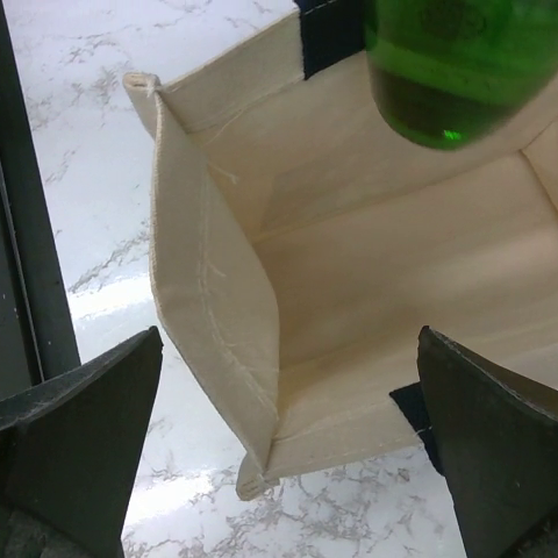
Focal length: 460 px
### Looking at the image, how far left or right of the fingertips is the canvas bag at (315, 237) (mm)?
22 right

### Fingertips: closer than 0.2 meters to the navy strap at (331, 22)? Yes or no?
Yes

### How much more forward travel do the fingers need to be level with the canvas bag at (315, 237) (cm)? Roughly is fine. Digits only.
21

